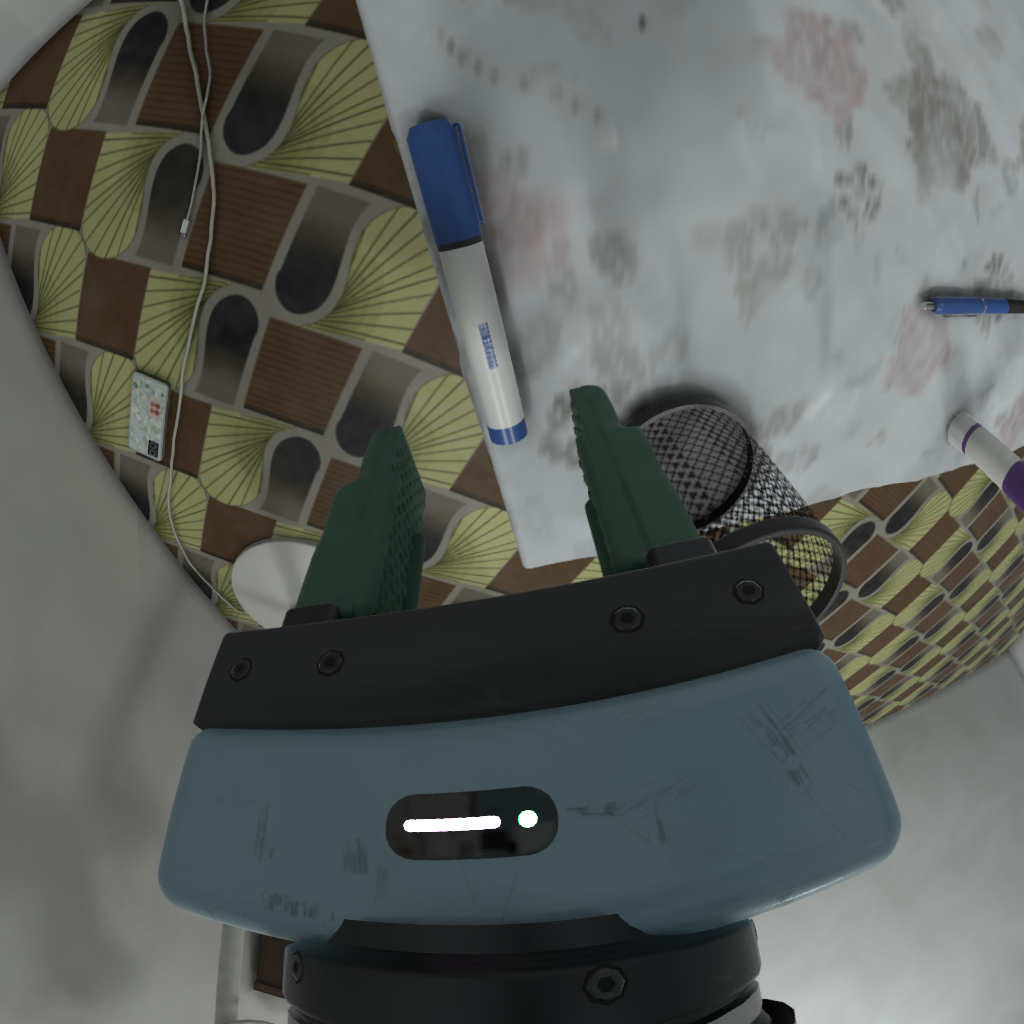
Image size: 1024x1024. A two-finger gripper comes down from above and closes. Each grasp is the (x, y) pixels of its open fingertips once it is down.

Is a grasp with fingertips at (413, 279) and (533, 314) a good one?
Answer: Yes

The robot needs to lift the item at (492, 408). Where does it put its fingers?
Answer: [[425, 298], [521, 276]]

